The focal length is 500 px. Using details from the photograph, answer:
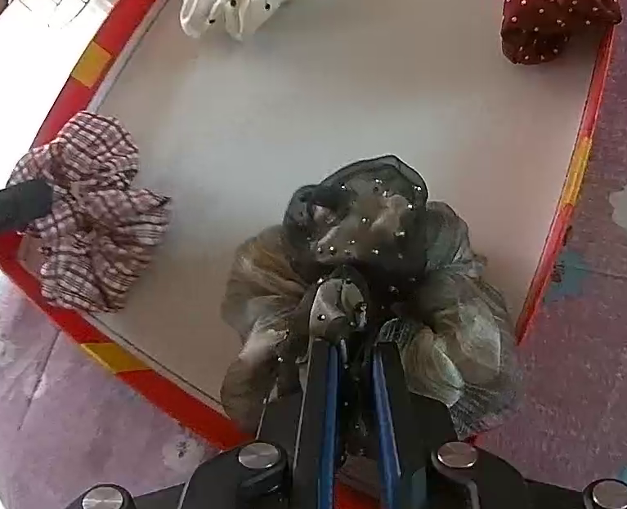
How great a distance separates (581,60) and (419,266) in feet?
0.388

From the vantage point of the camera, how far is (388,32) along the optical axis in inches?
8.33

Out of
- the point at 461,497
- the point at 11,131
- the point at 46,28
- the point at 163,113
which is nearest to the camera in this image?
the point at 461,497

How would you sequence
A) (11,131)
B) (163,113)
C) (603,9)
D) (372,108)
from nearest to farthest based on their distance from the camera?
(603,9) → (372,108) → (163,113) → (11,131)

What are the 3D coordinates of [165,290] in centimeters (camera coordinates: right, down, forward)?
(-6.5, 1.6, 21.6)

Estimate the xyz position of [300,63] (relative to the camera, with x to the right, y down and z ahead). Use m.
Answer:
(-0.007, -0.090, 0.224)

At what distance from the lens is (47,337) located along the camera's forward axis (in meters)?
0.248

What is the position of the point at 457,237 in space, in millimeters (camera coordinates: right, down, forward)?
(42, -5, 145)

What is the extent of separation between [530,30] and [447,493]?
0.544ft

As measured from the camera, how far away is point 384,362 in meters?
0.111

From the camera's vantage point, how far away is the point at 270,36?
236mm

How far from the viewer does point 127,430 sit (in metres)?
0.211

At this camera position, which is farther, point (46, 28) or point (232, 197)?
point (46, 28)

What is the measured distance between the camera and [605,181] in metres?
0.163

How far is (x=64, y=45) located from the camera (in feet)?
6.372

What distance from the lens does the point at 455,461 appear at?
7.7 centimetres

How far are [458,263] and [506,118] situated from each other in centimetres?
7.5

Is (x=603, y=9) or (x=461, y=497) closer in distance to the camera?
(x=461, y=497)

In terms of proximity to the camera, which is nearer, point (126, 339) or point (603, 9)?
point (603, 9)

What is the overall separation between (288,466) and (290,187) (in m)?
0.142

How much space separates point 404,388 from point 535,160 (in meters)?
0.113

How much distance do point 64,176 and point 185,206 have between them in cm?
6.3

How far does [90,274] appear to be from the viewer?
0.707 ft
